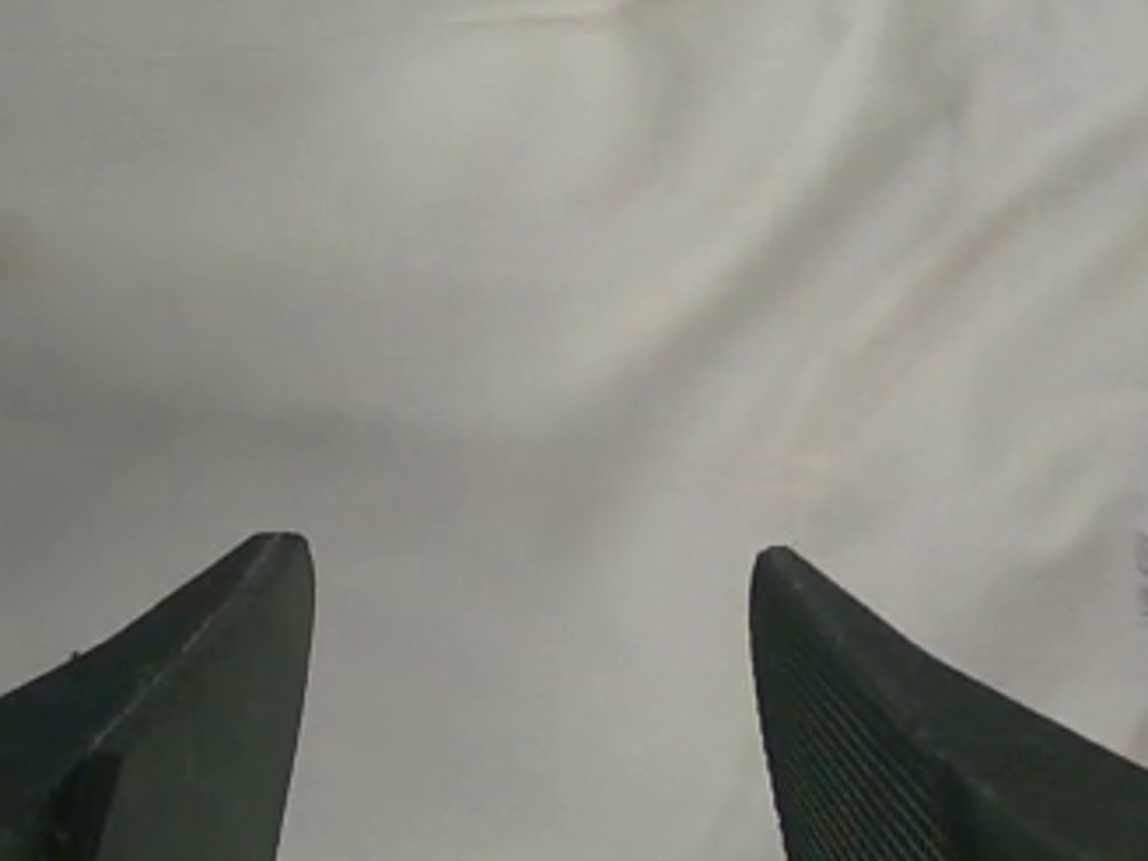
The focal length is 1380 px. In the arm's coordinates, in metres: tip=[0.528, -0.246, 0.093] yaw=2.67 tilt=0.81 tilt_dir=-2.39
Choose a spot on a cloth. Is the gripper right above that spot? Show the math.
Cloth: at (166, 57)
Going straight down, the gripper lands at: (395, 479)
Offset right in the picture: about -0.030 m
Offset up in the picture: about 0.061 m
Picture right, in the arm's axes = (cos(yaw), sin(yaw)) = (cos(2.67), sin(2.67)) = (-0.891, 0.454)
Picture up, in the arm's axes = (-sin(yaw), cos(yaw)) = (-0.454, -0.891)
Move = offset right * picture right + offset up * picture up = -0.030 * (-0.891, 0.454) + 0.061 * (-0.454, -0.891) = (-0.001, -0.068) m
New position = tip + move = (0.528, -0.246) + (-0.001, -0.068) = (0.527, -0.314) m
Distance to move = sqrt((-0.001)^2 + (-0.068)^2) = 0.068 m
Lined up (within 0.02 m)? 0.068 >= 0.02, so no
